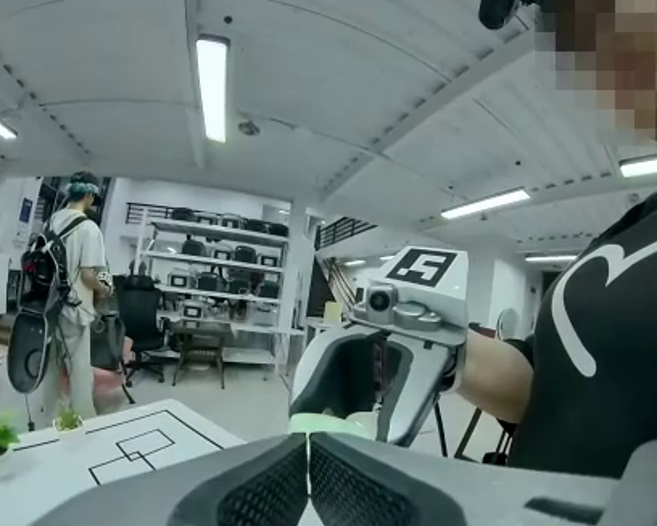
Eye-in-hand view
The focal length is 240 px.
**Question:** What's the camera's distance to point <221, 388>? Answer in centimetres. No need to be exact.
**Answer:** 228

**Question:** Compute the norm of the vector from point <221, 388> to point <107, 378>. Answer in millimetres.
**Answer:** 1289

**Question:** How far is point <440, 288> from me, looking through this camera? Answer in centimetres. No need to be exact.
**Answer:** 19

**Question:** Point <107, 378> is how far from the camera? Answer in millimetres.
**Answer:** 1223

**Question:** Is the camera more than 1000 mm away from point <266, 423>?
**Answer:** yes

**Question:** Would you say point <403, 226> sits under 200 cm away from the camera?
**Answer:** no

